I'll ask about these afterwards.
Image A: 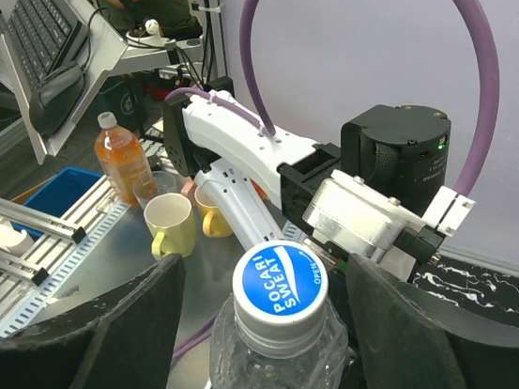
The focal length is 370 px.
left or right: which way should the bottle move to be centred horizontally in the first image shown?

Right.

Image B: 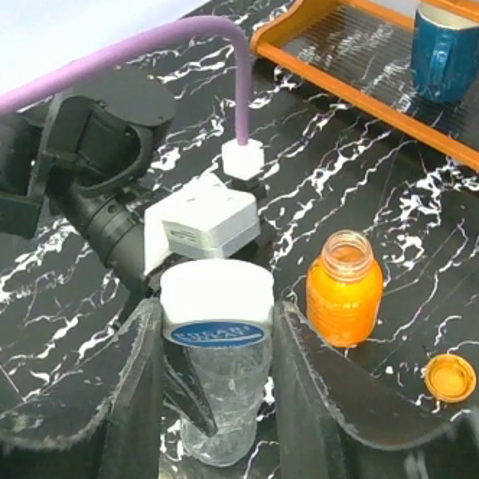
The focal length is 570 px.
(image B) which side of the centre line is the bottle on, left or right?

Right.

